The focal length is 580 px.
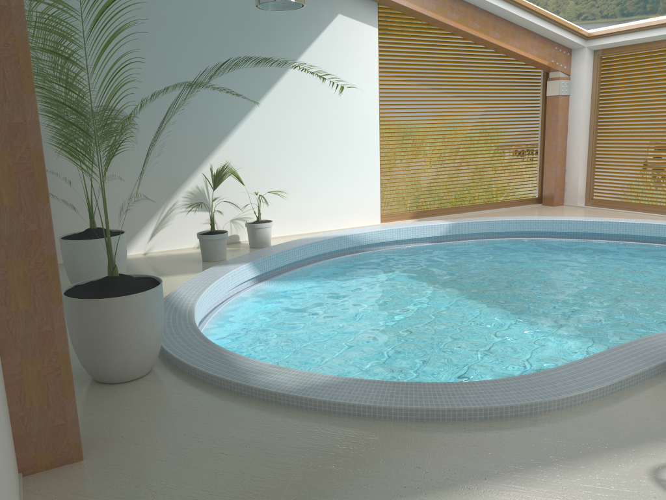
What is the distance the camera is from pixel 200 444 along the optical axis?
3151mm

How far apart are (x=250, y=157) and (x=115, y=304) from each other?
533cm

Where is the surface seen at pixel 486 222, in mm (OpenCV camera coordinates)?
(2604, -459, 9806)

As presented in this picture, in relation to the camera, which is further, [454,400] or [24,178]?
[454,400]

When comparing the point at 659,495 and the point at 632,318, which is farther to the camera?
the point at 632,318

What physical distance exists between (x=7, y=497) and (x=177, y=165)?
6.61 m

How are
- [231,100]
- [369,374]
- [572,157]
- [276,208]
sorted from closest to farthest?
[369,374] → [231,100] → [276,208] → [572,157]

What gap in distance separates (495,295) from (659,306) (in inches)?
65.7

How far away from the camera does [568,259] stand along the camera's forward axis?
8282 millimetres

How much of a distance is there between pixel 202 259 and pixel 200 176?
1410 mm

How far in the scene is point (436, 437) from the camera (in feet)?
10.3

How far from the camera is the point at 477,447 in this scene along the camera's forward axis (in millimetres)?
3044

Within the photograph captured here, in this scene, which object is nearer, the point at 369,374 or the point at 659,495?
the point at 659,495

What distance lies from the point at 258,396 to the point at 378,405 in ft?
2.60

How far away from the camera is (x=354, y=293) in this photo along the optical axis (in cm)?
690

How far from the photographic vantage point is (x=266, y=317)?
6107 mm

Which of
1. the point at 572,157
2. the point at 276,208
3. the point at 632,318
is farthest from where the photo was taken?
the point at 572,157

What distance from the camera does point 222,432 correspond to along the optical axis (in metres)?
3.27

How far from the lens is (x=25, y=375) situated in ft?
9.29

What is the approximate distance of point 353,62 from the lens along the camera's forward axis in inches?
368

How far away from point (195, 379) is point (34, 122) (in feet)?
6.69

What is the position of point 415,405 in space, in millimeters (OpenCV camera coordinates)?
(481, 904, 3349)

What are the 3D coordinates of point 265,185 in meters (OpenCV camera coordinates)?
(-1.05, -1.00, 8.95)
